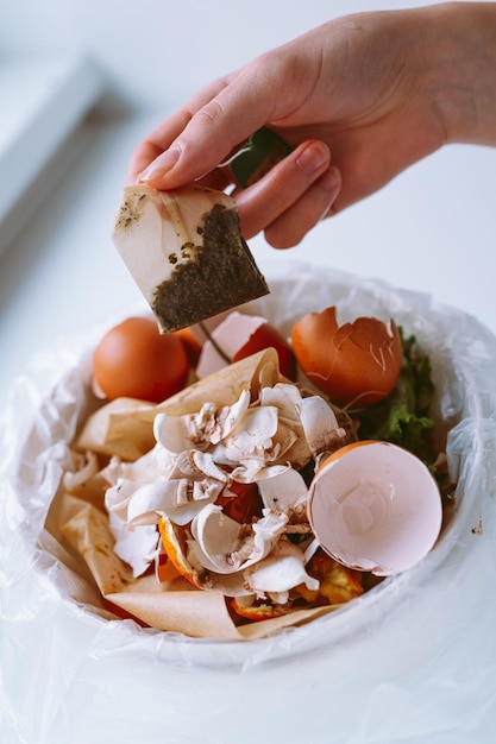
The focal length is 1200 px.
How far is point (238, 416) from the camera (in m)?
0.423
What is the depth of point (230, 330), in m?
0.492
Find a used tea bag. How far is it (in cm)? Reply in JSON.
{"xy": [186, 253], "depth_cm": 41.2}
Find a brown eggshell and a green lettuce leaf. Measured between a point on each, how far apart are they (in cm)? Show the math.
Brown eggshell: pixel (349, 357), depth ≈ 45.2 cm
Green lettuce leaf: pixel (405, 405), depth ≈ 45.8 cm
Difference across the image ≈ 2.9 cm
Depth difference = 45.8 - 45.2 = 0.6 cm
Distance = √(difference across the image² + depth difference²) = √(2.9² + 0.6²) = 3.0 cm
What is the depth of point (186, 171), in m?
0.420
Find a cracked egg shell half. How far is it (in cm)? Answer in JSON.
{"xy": [375, 508], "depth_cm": 40.3}
